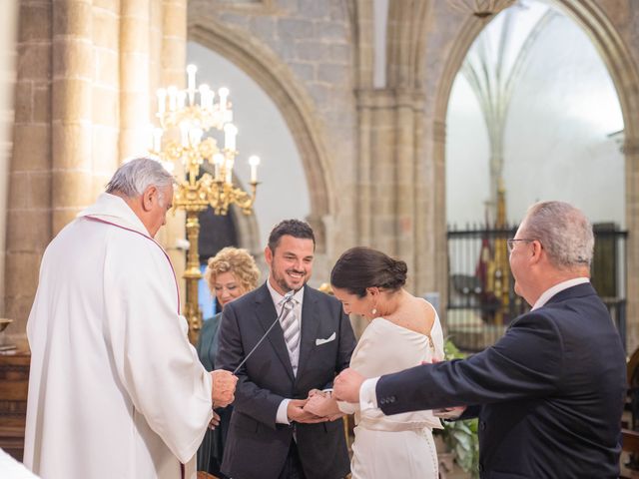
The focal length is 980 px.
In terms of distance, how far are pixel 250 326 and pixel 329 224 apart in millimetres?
9772

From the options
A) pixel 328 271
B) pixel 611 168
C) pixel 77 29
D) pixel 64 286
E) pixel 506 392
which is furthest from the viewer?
pixel 611 168

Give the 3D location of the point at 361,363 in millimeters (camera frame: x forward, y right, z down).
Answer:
(3184, 137, 402)

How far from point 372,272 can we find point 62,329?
1025 mm

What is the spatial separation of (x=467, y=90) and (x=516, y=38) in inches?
63.1

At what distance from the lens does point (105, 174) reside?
19.3 feet

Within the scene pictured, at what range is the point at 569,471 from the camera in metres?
2.64

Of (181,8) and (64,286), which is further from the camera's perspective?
(181,8)

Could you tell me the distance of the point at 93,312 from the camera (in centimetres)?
315

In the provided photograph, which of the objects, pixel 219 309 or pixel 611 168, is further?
pixel 611 168

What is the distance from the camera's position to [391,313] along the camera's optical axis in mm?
3283

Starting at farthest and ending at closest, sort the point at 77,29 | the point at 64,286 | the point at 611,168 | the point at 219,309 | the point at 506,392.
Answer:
the point at 611,168, the point at 219,309, the point at 77,29, the point at 64,286, the point at 506,392

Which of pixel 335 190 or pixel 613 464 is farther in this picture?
pixel 335 190

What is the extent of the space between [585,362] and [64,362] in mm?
1623

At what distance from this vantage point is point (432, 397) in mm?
2648

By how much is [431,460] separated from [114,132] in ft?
11.0

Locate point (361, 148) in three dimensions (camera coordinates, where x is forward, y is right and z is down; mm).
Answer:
(13719, 591, -1272)

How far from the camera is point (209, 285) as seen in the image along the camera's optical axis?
4934mm

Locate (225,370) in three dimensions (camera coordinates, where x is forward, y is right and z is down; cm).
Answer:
(360, -34, 48)

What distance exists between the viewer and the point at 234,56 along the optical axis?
43.3 ft

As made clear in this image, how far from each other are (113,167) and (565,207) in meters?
3.76

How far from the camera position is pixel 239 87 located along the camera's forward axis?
1335 centimetres

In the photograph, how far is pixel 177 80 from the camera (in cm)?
739
